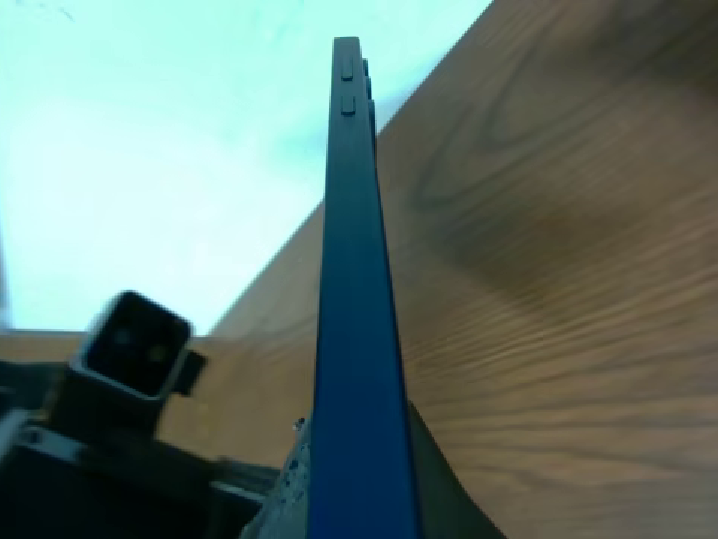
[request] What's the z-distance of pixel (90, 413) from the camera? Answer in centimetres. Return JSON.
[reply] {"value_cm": 21.2}
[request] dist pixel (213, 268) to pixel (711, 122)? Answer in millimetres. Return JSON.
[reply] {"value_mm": 630}
